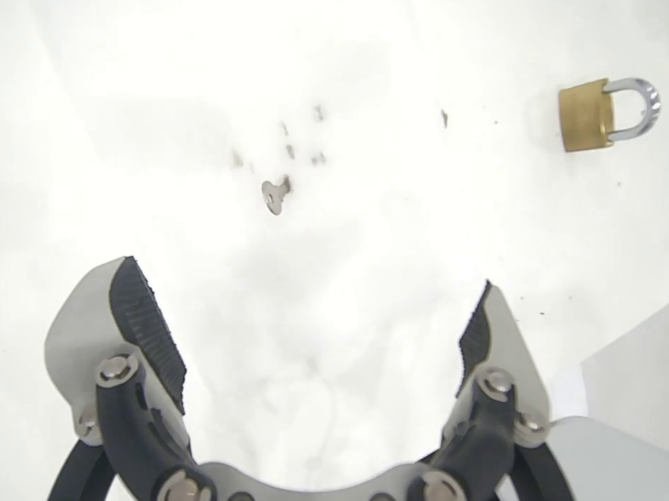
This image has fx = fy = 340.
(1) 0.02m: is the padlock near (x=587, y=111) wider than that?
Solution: yes
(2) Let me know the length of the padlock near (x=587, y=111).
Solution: About 59mm.
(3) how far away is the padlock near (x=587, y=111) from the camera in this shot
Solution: 219mm, roughly.
